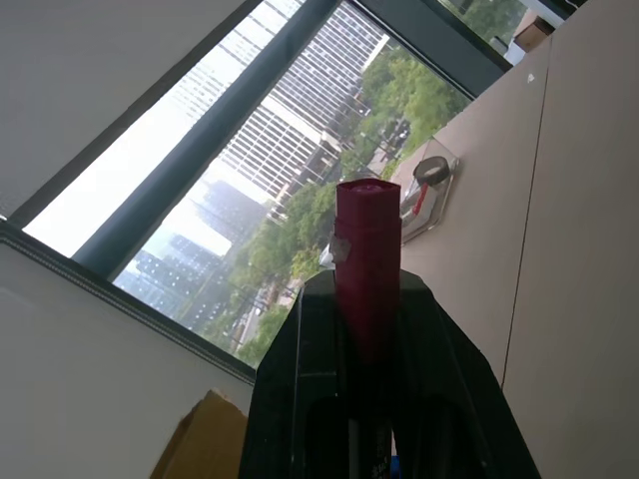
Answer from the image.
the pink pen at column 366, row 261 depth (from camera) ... 0.066 m.
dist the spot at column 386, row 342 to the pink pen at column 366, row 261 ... 0.016 m.
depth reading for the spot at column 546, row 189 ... 0.324 m.
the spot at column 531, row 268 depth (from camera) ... 0.281 m.
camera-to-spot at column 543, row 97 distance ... 0.434 m.
